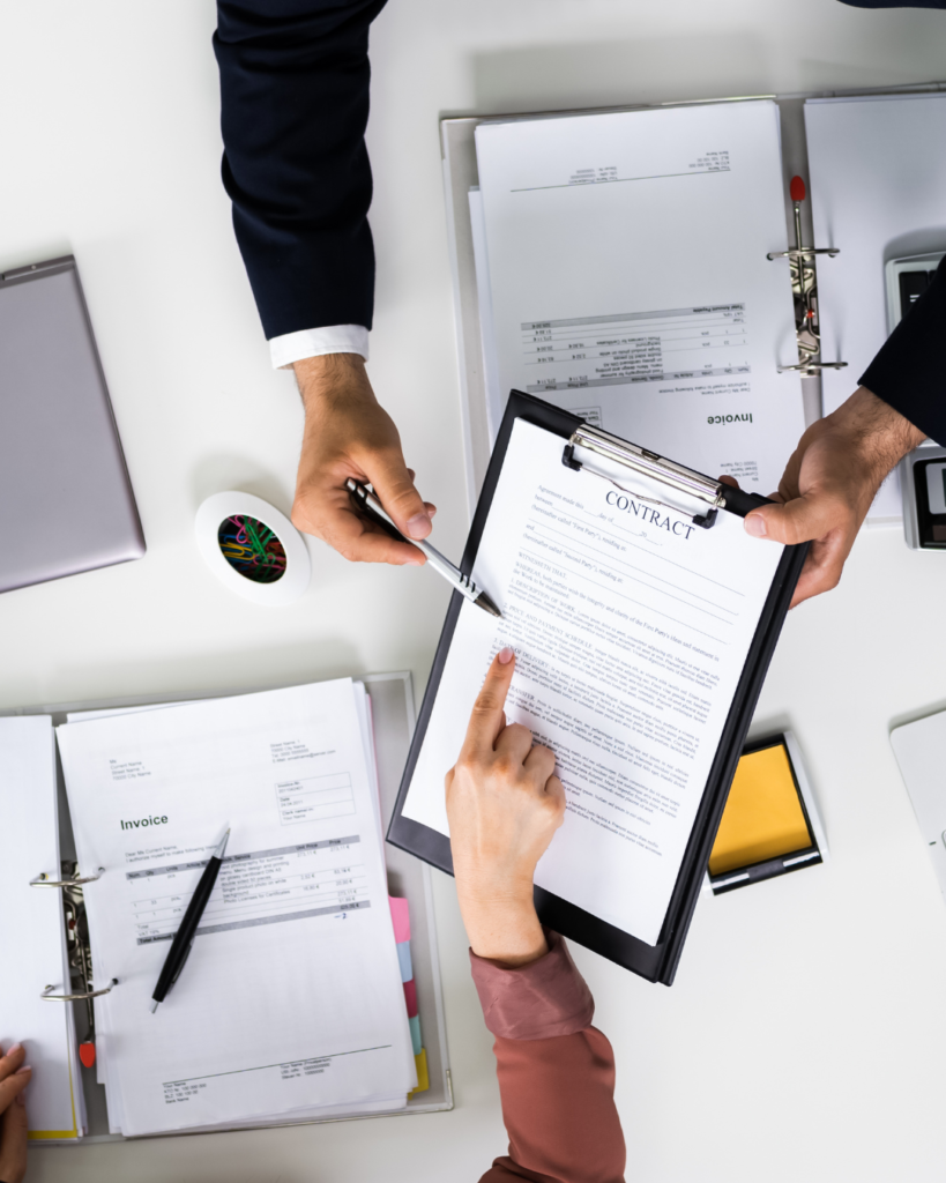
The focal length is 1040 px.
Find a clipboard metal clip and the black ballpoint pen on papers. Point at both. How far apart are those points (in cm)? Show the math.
Clipboard metal clip: pixel (646, 470), depth: about 67.6 cm
Black ballpoint pen on papers: pixel (190, 928), depth: about 83.6 cm
Difference across the image: about 48.6 cm
Depth difference = 83.6 - 67.6 = 16.0 cm
Distance = sqrt(difference across the image^2 + depth difference^2) = sqrt(48.6^2 + 16.0^2) = 51.2 cm
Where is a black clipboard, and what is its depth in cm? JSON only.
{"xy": [719, 769], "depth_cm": 69.4}
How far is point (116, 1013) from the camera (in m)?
0.84
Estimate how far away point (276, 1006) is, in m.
0.84
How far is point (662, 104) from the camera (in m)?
0.86
